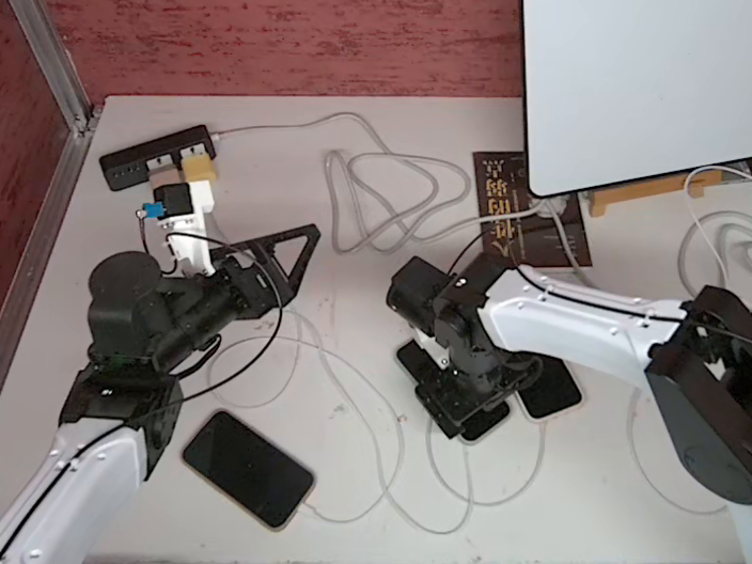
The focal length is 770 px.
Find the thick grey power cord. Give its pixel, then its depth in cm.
(338, 226), 109.4 cm
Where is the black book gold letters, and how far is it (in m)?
(549, 235), 1.069 m
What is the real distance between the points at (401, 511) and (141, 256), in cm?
41.7
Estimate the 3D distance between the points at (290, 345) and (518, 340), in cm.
40.6
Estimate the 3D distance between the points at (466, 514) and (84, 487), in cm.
45.0
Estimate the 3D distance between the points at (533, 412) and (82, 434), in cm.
50.9
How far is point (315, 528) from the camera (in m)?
0.83
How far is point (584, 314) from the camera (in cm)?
60.3
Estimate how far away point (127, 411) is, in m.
0.60
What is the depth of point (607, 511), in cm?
85.2
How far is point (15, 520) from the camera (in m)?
0.49
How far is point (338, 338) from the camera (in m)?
0.98
